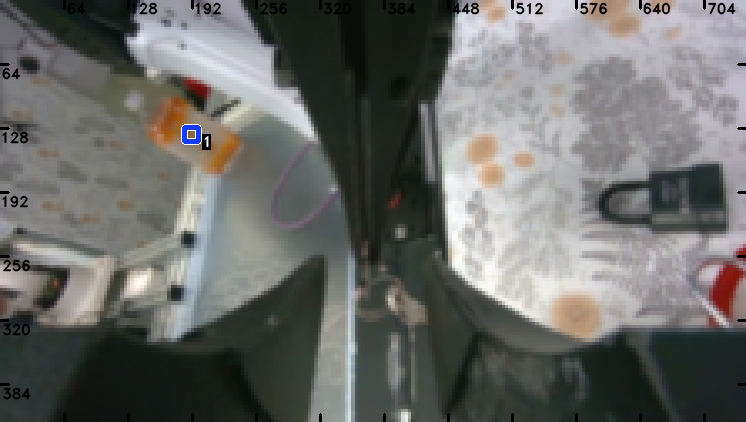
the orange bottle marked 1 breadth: 3.7 in.
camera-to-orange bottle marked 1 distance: 27.3 in.
